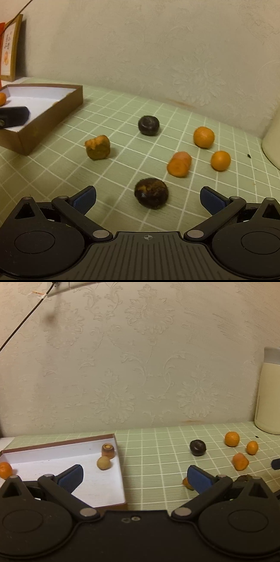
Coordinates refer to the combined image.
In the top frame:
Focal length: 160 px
check: width of the dark round fruit near column 149, row 125 < 3.8in? Reply YES or NO.
=> YES.
More than 3in wide: is that true of the brown lumpy fruit near column 98, row 147? Reply YES or NO.
=> NO.
Of the brown lumpy fruit near column 98, row 147 and the dark round fruit near column 149, row 125, which is a longer way from the camera?
=> The dark round fruit.
